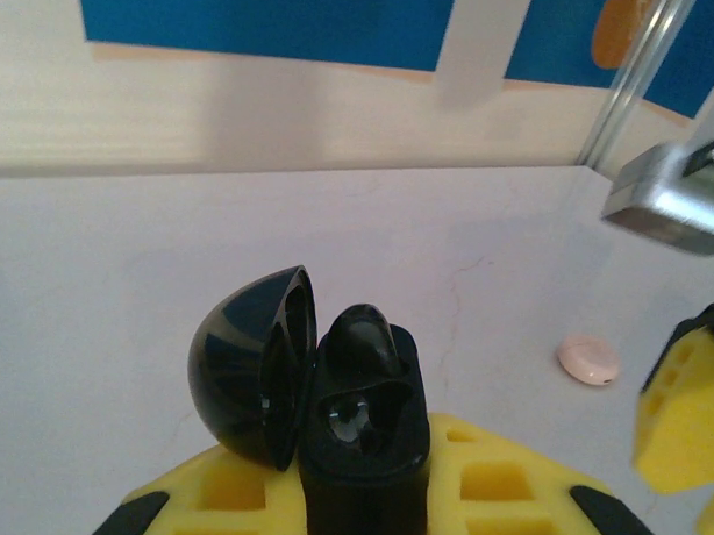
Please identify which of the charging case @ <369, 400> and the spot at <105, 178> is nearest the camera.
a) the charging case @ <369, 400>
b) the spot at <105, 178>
a
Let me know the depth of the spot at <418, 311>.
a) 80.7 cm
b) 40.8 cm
b
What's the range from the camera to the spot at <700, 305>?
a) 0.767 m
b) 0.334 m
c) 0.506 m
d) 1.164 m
c
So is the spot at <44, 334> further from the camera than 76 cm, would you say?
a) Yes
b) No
b
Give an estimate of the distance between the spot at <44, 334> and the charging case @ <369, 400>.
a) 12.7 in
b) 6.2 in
a
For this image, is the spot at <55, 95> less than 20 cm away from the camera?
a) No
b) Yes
a
